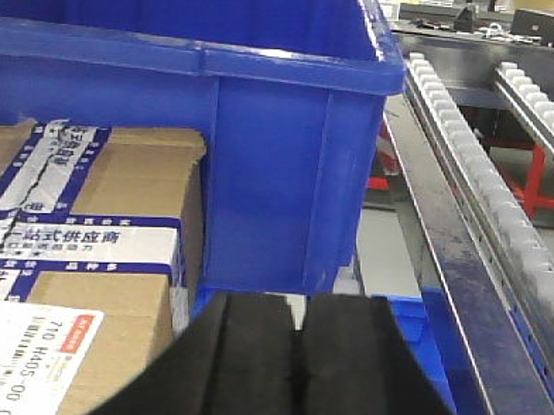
### Roughly how far is the blue box at (273, 154) from the taped cardboard box at (33, 239) in the actual scene?
A. 22 cm
B. 7 cm
C. 15 cm
D. 10 cm
C

### Who is nearer to the camera, the taped cardboard box at (33, 239) or the blue box at (273, 154)?
A. the blue box
B. the taped cardboard box
B

### Report the depth value at pixel (389, 407).
A. 18 cm
B. 2 cm
C. 9 cm
D. 4 cm
C

### From the camera, how far is pixel (215, 122)?
A. 40 cm
B. 70 cm
A

